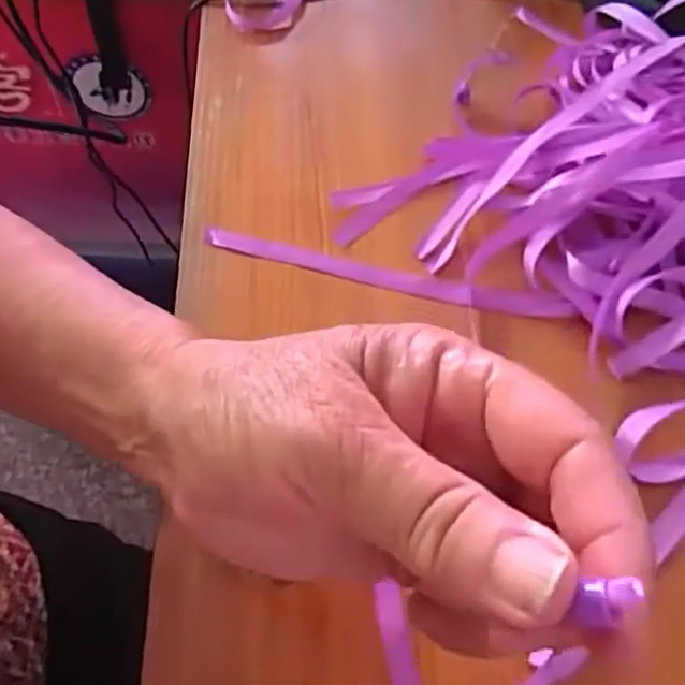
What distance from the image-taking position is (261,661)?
11.50 inches

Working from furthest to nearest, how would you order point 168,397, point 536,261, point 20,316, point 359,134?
1. point 359,134
2. point 536,261
3. point 20,316
4. point 168,397

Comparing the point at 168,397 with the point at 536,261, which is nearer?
the point at 168,397

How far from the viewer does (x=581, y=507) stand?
16.0cm

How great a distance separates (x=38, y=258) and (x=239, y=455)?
0.140m

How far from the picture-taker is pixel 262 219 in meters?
0.373

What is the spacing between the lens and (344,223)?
14.55 inches

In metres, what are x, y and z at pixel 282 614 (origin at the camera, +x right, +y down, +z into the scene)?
(-0.024, 0.099, 0.294)

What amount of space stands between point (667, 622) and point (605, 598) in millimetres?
168

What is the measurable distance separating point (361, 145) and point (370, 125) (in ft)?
0.056

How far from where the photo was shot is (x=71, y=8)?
59.2 cm

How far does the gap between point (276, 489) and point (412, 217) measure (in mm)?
223

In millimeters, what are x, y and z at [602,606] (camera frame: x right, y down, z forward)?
(47, 46, 146)

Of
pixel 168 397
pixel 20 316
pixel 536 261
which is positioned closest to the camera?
pixel 168 397

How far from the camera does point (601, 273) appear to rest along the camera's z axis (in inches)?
13.14

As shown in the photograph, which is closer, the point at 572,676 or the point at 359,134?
the point at 572,676

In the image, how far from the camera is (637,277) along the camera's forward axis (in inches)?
12.96

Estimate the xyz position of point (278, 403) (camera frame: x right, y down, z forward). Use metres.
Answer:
(-0.015, 0.013, 0.174)

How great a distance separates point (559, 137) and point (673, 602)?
8.16 inches

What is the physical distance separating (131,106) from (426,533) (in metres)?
0.625

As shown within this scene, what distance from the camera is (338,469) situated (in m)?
0.163

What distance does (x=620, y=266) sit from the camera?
0.332 m
